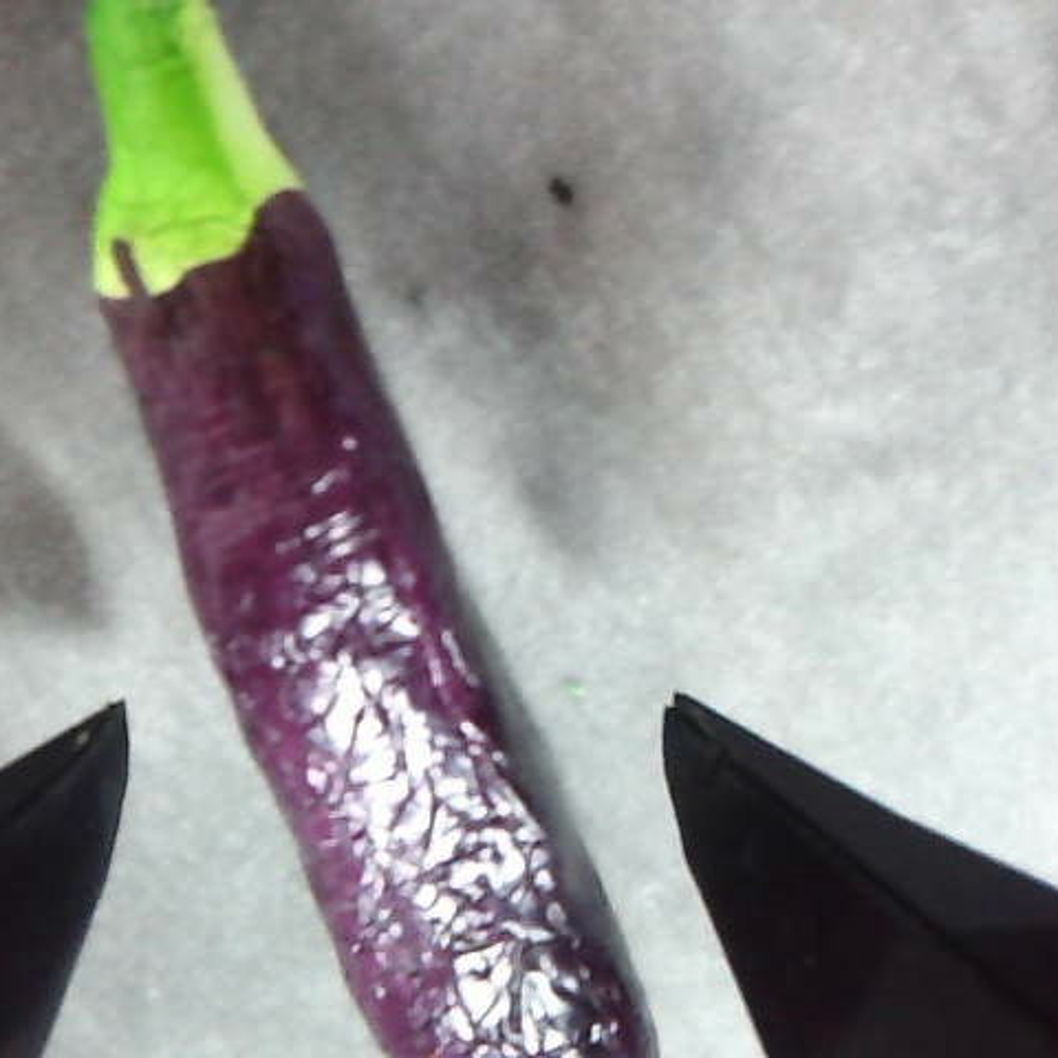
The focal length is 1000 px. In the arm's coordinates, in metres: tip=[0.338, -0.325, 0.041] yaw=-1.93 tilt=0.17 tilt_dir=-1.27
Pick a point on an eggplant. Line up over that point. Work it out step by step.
Eggplant: at (347, 662)
Where the gripper would land: (397, 732)
Gap right in the image: about -0.007 m
Gap up in the image: about 0.012 m
Image right, in the arm's axes = (cos(yaw), sin(yaw)) = (cos(-1.93), sin(-1.93)) = (-0.352, -0.936)
Image up, in the arm's axes = (-sin(yaw), cos(yaw)) = (0.936, -0.352)
Move = gap right * image right + gap up * image up = -0.007 * (-0.352, -0.936) + 0.012 * (0.936, -0.352) = (0.014, 0.002) m
Target = tip + move = (0.338, -0.325) + (0.014, 0.002) = (0.352, -0.323) m
Length of the move = sqrt(0.014^2 + 0.002^2) = 0.014 m
Lined up before the move (within 0.02 m)? 0.014 < 0.02, so yes
